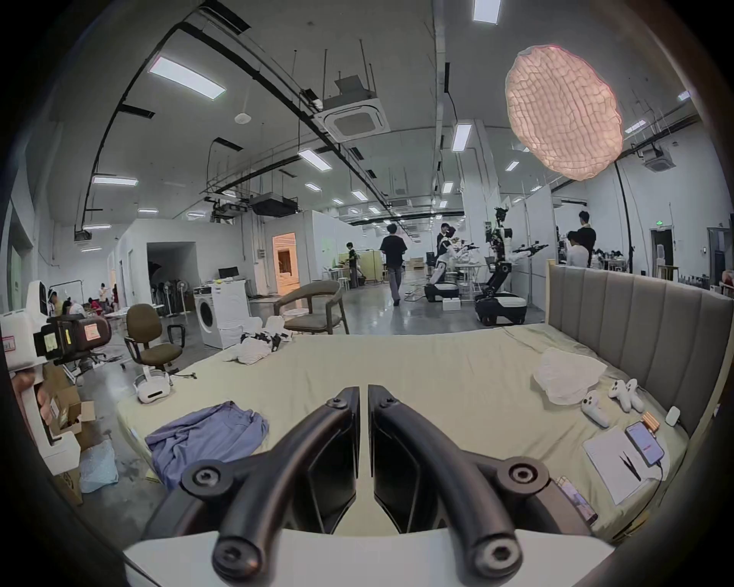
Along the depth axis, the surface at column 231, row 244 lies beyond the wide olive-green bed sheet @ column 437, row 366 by 6.3m.
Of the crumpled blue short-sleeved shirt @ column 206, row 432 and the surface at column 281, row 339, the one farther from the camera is the surface at column 281, row 339.
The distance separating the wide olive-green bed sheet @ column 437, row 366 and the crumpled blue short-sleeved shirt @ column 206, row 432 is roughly 0.9m.
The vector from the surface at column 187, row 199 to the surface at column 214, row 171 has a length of 1.5m.
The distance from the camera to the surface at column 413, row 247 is 8.0m.
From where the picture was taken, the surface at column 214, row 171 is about 6.1m away.
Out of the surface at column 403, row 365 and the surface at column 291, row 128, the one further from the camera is the surface at column 291, row 128.
